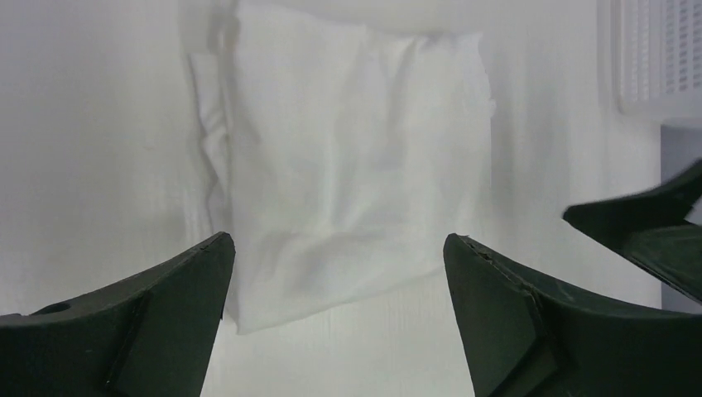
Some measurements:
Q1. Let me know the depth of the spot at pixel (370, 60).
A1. 27.6 cm

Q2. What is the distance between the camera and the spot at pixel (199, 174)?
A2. 22.5 cm

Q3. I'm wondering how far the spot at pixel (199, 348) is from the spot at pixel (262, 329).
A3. 12.0 cm

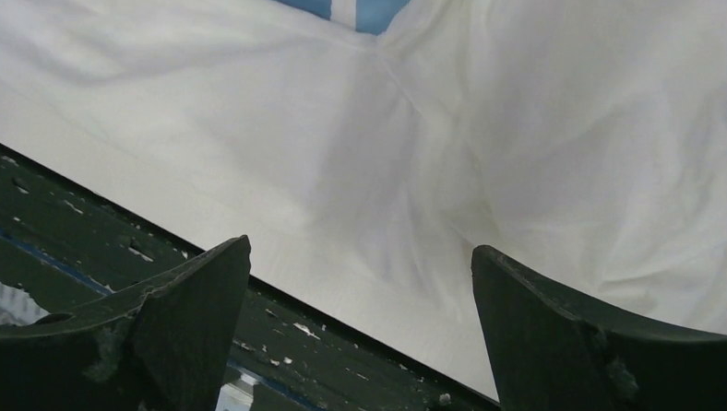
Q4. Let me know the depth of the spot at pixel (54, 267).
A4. 28.2 cm

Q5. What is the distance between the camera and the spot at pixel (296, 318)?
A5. 24.6 cm

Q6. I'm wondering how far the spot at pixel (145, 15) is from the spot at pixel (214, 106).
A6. 5.9 cm

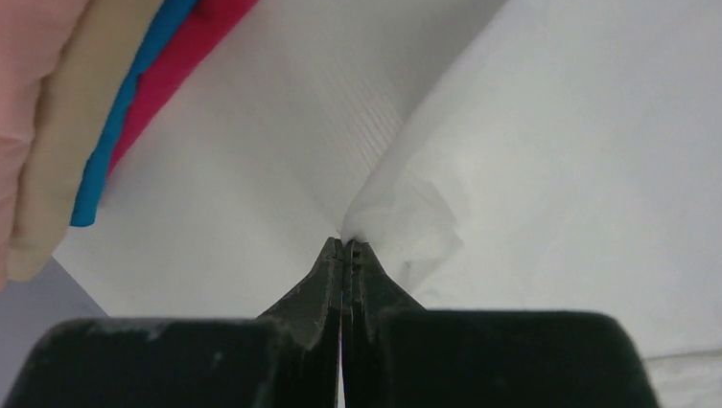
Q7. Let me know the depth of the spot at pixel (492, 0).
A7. 17.4 cm

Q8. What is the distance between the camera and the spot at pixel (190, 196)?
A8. 26.5 cm

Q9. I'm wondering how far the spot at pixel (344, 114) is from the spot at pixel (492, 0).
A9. 8.6 cm

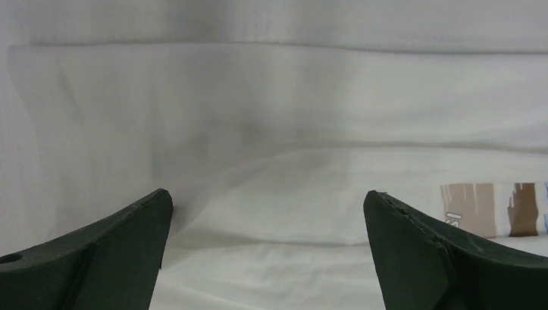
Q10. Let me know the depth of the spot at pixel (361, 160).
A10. 19.4 cm

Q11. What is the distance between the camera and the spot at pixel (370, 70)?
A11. 17.8 cm

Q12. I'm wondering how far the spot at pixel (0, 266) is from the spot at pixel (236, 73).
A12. 12.4 cm

